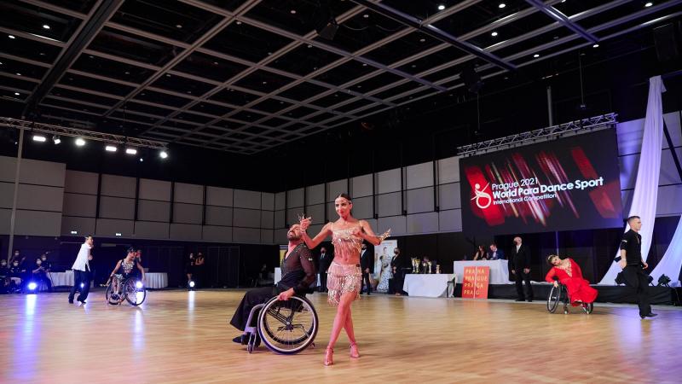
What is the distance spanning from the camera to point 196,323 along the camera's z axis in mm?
7309

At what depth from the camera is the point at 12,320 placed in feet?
25.1

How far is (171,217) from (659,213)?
18.3m

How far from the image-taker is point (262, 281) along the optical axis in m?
23.8

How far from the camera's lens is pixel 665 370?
379 cm

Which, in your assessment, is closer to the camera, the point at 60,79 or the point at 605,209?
the point at 605,209

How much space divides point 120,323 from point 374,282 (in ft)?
41.4

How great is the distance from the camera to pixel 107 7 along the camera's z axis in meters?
10.7

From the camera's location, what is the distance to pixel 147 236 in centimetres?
2164

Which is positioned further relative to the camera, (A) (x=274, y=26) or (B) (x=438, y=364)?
(A) (x=274, y=26)

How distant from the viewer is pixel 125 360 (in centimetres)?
420

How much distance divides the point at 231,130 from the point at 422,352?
55.6 feet

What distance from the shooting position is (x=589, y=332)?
20.5 feet

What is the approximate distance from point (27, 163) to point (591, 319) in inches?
761

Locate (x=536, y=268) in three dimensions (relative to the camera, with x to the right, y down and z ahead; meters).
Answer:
(5.64, 2.20, 14.62)

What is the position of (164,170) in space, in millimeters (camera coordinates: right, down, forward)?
(-7832, -967, 22547)

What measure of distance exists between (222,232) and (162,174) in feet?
12.5

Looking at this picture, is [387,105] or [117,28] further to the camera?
[387,105]

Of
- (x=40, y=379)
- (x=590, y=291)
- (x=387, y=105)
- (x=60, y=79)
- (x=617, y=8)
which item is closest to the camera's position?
(x=40, y=379)

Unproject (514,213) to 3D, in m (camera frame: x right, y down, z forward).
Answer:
(4.86, 0.61, 14.19)

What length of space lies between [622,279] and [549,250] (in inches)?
240

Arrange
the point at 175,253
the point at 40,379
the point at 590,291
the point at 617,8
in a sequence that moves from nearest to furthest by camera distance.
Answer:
1. the point at 40,379
2. the point at 590,291
3. the point at 617,8
4. the point at 175,253

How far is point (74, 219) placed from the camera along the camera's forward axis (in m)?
19.9
